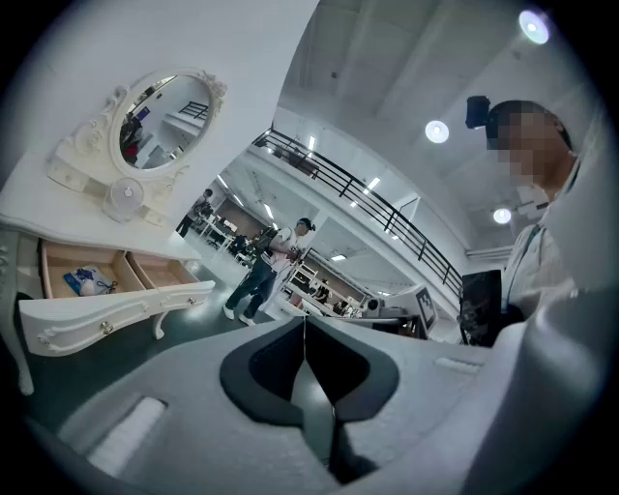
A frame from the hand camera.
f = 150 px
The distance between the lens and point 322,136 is 4.1 metres.
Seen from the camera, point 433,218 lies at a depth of 3.7 metres.
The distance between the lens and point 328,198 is 3.0 metres.
